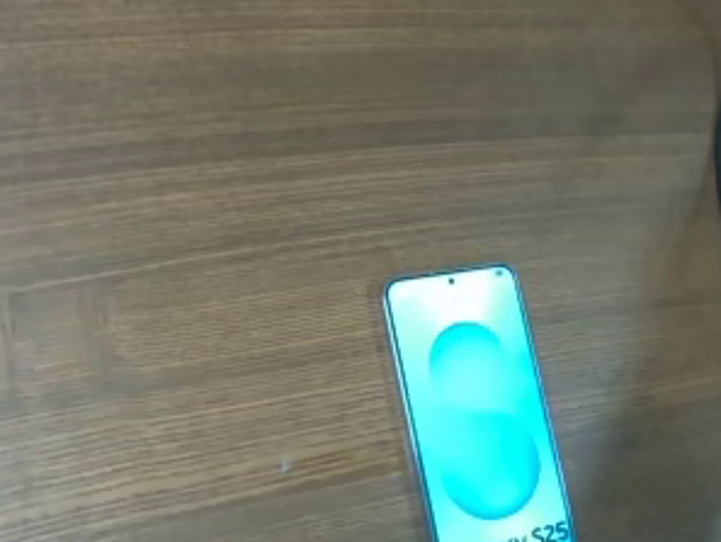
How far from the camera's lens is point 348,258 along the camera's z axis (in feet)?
1.264

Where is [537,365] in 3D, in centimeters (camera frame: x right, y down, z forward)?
(9.1, 4.8, 39.3)

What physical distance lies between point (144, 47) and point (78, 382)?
0.529 feet

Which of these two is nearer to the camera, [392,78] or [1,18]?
[1,18]

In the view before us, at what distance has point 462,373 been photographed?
37.4cm

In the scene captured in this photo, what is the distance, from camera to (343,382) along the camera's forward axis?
14.48 inches

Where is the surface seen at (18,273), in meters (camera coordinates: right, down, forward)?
(-0.145, 0.002, 0.349)

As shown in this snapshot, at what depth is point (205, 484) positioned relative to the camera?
1.120ft

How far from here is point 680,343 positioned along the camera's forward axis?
1.367 ft

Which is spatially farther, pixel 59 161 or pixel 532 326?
pixel 532 326

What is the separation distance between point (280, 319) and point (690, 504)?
23.4 centimetres

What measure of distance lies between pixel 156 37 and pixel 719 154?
0.320 meters

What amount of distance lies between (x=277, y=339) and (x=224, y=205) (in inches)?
2.67

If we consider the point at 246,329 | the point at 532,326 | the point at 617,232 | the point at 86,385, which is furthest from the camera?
the point at 617,232

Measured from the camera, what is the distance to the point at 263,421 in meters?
0.354

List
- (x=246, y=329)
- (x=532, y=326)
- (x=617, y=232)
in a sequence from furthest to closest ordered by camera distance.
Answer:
(x=617, y=232) → (x=532, y=326) → (x=246, y=329)

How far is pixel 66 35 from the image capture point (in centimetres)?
38.3

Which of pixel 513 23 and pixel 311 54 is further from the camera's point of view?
pixel 513 23

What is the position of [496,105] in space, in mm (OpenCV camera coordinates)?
(74, -89, 429)

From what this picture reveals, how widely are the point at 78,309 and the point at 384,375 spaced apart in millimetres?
139

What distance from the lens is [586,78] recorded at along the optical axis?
449mm

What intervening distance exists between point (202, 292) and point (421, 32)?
184 millimetres

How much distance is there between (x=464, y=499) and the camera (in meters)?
0.358
